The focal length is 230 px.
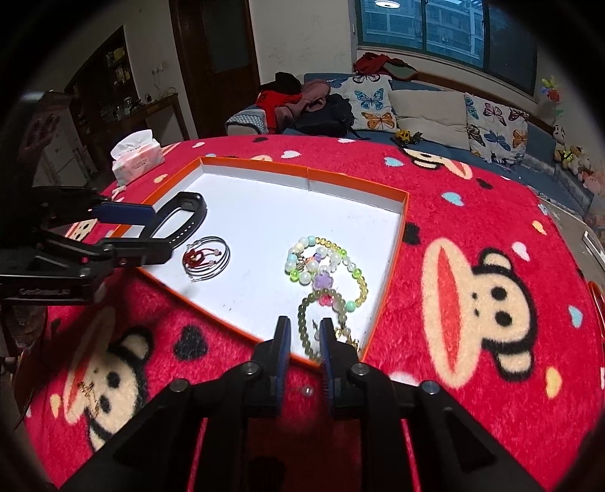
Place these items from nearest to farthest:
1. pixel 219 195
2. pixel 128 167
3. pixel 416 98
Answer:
pixel 219 195, pixel 128 167, pixel 416 98

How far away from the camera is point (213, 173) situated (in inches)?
12.71

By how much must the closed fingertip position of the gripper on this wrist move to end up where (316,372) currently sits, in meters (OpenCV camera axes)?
(0.008, 0.040, 0.018)

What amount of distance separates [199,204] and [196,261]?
7.5 centimetres

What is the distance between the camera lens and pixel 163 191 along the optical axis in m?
0.274

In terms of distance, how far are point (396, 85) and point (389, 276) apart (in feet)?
5.697

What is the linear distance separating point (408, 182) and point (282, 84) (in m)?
1.409

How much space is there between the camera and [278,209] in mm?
255

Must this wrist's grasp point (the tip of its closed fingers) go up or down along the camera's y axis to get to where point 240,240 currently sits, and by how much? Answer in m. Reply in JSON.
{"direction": "up", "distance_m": 0.057}

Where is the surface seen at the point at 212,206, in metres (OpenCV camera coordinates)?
(-0.114, -0.069, 0.271)

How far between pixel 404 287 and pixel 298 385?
118mm

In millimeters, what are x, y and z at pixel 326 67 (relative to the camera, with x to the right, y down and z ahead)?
(189, -1570, 1384)

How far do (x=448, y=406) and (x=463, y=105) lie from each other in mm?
1877

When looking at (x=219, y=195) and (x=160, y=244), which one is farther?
(x=219, y=195)

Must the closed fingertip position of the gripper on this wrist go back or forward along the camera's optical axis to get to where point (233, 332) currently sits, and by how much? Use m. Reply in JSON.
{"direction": "forward", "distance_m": 0.042}

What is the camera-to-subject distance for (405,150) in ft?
1.161

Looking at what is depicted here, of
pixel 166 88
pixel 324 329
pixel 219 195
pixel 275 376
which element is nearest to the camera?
pixel 275 376

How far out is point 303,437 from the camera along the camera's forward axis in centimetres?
11.9

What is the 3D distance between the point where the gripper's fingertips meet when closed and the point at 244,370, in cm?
5.6

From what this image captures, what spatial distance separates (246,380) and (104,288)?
255mm

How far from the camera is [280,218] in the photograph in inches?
9.68

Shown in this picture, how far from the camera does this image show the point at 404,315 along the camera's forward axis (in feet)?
0.553

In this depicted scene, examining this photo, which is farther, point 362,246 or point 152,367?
point 362,246

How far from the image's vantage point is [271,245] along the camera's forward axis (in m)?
0.222

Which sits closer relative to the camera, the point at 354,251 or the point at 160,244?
the point at 160,244

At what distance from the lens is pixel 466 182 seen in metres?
0.281

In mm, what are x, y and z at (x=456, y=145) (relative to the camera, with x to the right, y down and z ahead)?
(1048, -792, 1185)
